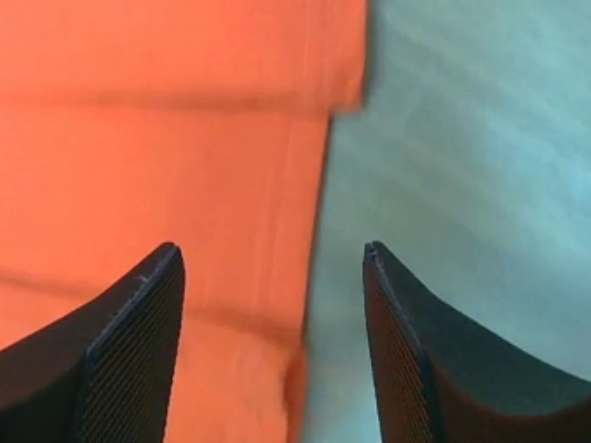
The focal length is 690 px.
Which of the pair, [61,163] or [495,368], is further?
[61,163]

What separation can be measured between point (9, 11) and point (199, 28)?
68mm

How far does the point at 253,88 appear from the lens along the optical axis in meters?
0.216

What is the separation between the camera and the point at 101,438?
0.303 ft

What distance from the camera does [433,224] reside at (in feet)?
0.703

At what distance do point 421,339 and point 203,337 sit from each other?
0.152 metres

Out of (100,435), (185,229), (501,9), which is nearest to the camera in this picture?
(100,435)

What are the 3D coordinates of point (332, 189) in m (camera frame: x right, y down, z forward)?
(0.012, -0.010, 0.218)

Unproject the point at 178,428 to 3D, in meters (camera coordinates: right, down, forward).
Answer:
(-0.041, 0.071, 0.244)

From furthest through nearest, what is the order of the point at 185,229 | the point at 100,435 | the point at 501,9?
1. the point at 185,229
2. the point at 501,9
3. the point at 100,435

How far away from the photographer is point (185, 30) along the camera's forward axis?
217 mm

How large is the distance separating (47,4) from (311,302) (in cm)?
13.2

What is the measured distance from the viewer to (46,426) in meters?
0.073

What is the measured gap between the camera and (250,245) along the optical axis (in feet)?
0.742

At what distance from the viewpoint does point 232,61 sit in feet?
0.708

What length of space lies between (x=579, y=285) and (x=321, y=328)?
82 mm

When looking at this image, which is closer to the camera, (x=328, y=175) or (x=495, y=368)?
(x=495, y=368)

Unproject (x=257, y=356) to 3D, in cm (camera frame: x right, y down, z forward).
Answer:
(-1.3, 4.5, 23.3)

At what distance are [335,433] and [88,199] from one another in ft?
0.376

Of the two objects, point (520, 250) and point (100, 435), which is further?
point (520, 250)

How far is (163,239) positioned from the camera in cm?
23.2

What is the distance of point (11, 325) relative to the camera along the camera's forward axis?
0.815 feet
